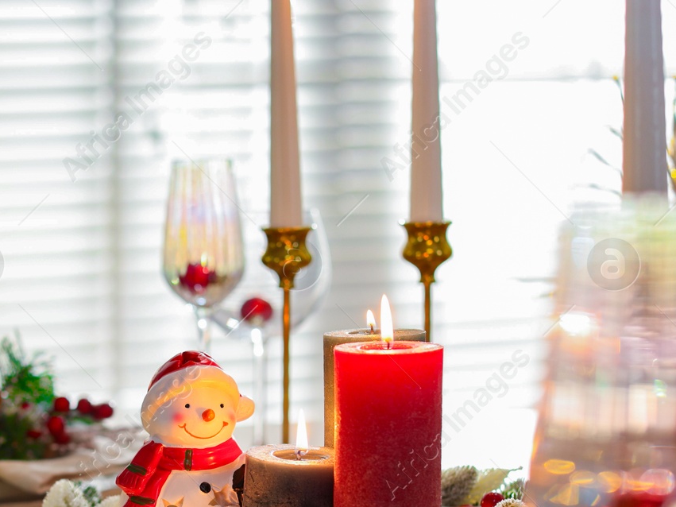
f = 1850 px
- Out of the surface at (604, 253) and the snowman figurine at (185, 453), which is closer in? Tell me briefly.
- The surface at (604, 253) is nearer the lens.
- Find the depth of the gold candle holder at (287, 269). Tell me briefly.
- Depth: 0.935 metres.
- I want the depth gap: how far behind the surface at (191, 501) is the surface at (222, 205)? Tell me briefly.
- 0.320 metres farther.
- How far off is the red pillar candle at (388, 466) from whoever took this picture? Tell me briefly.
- 0.822 metres, roughly.
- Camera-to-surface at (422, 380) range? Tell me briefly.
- Depth: 0.823 metres.
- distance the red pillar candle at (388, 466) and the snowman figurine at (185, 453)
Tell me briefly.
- About 0.109 metres.
